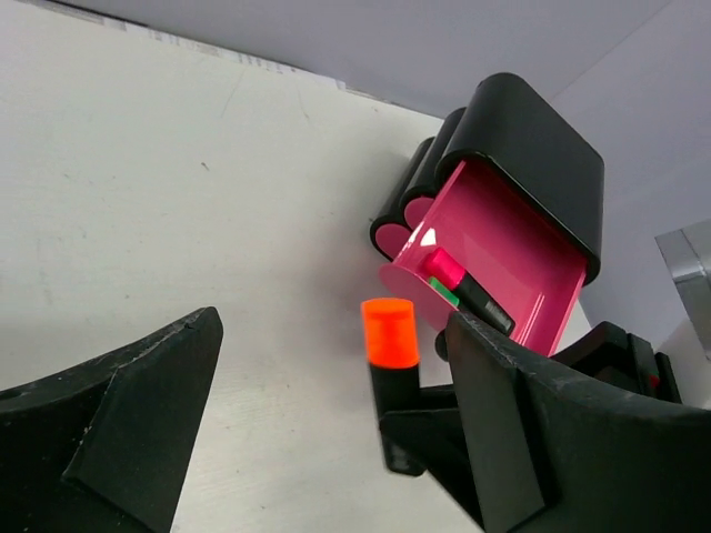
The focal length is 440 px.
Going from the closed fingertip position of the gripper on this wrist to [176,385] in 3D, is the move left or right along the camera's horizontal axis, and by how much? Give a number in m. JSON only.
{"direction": "left", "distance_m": 0.040}

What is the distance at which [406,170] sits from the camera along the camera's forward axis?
1.894ft

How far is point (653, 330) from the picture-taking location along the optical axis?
0.675m

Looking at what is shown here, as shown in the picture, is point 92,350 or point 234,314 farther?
point 234,314

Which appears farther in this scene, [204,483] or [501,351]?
[204,483]

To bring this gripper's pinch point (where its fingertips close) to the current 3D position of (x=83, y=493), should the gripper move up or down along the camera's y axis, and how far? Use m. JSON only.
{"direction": "down", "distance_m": 0.022}

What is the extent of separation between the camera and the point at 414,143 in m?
0.662

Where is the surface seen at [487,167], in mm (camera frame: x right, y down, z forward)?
(128, -95, 398)

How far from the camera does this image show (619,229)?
0.717 metres

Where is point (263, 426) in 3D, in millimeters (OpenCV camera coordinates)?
(-71, 133, 371)

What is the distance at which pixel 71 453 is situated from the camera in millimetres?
72

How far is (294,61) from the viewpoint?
2.001 ft

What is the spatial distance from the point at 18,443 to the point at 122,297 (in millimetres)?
328

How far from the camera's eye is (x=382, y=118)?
0.649 meters

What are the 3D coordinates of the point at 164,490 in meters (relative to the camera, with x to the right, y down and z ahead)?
(-0.045, 0.055, 0.107)

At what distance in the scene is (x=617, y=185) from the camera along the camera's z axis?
0.721 metres

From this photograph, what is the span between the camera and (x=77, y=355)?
32.3cm

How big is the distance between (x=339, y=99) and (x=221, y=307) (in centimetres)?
36.6

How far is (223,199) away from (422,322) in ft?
0.862

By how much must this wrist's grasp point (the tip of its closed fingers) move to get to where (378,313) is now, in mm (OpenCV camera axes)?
(20, 4, 62)

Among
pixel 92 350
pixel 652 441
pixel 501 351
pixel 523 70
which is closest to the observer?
pixel 652 441

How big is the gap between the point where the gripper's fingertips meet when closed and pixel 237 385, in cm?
25.6

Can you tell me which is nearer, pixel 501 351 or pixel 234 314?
pixel 501 351

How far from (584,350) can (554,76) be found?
73.2cm

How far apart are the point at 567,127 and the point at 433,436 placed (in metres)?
0.447

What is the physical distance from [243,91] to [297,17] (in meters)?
0.123

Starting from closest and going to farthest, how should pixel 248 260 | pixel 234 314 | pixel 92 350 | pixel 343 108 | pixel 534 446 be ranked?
pixel 534 446
pixel 92 350
pixel 234 314
pixel 248 260
pixel 343 108
